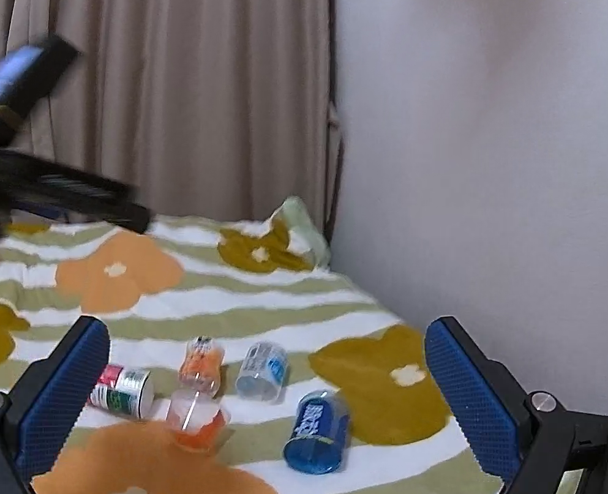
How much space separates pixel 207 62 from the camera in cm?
117.6

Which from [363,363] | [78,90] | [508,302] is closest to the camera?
[363,363]

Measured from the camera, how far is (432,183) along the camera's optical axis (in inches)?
37.48

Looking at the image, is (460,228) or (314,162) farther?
(314,162)

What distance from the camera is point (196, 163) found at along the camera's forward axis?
1.310 m

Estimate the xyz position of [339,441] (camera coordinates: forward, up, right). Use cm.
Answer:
(36.3, -20.7, 4.2)

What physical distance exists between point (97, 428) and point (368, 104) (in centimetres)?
114.0

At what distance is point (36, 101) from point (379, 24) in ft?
3.749

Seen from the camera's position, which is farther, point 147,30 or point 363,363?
point 147,30

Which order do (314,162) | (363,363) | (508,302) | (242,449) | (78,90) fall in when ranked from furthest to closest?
(314,162) > (78,90) > (508,302) > (363,363) > (242,449)

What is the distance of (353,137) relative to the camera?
4.145ft

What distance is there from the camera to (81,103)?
1.035 meters

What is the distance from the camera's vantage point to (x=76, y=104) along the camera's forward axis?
103.2cm

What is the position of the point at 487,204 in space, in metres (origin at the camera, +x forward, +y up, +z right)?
(0.794, 0.086, 0.425)

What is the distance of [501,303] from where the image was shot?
2.539 ft

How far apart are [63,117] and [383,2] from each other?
3.690ft

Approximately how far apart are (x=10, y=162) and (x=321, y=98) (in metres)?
1.257

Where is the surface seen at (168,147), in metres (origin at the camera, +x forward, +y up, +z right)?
(1.232, 0.345, -0.472)

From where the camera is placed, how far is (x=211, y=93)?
4.009 ft

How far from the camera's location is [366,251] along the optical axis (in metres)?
1.264

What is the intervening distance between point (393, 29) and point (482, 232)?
2.134 ft

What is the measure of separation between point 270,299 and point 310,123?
2.661 feet

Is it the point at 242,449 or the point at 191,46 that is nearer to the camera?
the point at 242,449
